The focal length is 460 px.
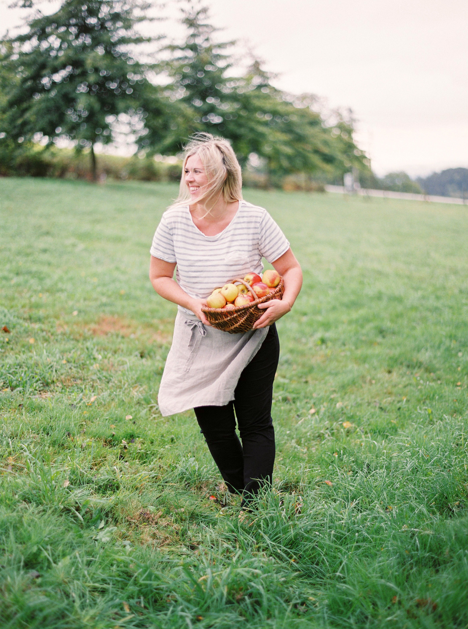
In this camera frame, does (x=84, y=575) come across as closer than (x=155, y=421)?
Yes

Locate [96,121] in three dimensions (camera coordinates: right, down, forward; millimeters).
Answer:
(-5661, -7937, 18969)

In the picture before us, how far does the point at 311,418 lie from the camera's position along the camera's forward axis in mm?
3938

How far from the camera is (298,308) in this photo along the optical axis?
698cm

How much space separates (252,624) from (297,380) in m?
3.08

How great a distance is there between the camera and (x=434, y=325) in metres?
6.13

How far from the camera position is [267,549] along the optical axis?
2.37 metres

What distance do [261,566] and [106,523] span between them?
33.0 inches

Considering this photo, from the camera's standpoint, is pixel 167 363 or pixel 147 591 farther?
pixel 167 363

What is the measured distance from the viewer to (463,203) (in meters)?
40.8

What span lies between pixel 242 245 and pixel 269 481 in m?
1.35

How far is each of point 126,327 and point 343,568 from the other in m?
3.99

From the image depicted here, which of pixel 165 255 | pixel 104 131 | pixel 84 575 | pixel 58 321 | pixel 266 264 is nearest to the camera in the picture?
pixel 84 575

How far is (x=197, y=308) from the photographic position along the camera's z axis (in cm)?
245

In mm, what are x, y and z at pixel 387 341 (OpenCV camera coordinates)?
(1894, 330, 5695)

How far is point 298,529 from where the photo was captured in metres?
2.39

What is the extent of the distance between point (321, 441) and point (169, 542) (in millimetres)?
1603

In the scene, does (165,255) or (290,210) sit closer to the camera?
(165,255)

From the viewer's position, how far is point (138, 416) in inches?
143

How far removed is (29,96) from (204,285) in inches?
831

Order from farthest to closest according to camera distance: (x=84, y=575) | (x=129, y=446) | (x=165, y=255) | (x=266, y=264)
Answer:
(x=266, y=264), (x=129, y=446), (x=165, y=255), (x=84, y=575)

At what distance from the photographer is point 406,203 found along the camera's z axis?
126 ft

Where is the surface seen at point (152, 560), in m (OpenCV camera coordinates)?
(-0.38, 1.13, 2.12)
